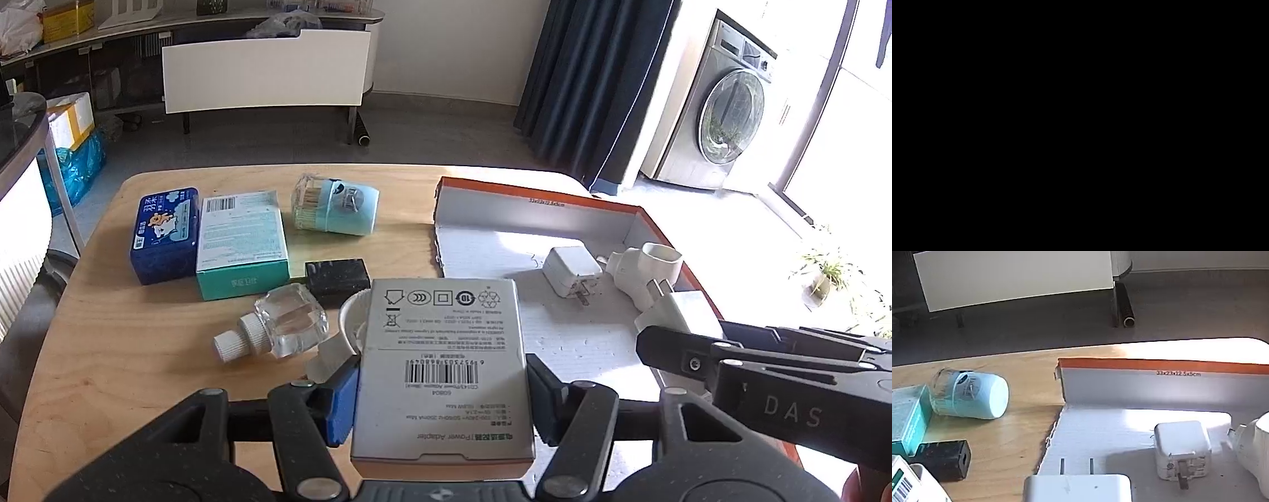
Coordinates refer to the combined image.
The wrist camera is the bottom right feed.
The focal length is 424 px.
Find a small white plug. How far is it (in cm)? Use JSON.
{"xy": [1184, 451], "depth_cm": 29.3}
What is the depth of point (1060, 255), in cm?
114.2
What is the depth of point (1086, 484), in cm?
13.2
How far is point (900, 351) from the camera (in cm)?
147.4
